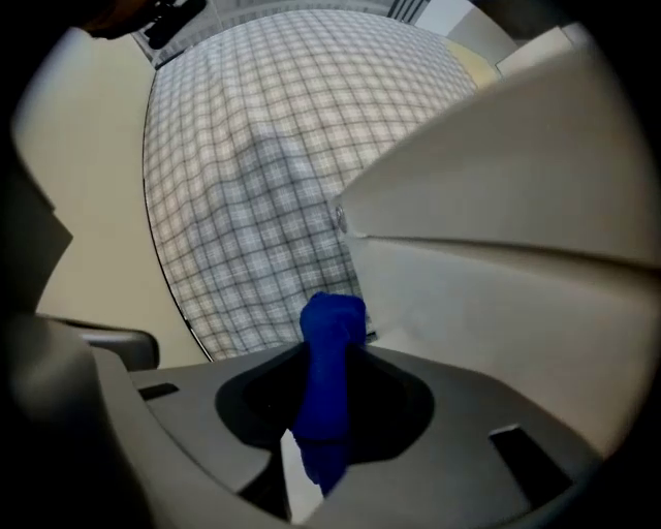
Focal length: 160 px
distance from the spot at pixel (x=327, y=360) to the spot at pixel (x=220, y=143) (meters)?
Approx. 0.647 m.

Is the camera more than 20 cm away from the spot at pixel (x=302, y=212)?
Yes.

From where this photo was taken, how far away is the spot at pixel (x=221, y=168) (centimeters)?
Approx. 38.2 cm.

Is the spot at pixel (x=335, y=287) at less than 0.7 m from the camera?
Yes.

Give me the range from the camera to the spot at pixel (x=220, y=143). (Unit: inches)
Approx. 14.5 in.

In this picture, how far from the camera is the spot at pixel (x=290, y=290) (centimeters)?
Approx. 47.4 cm.

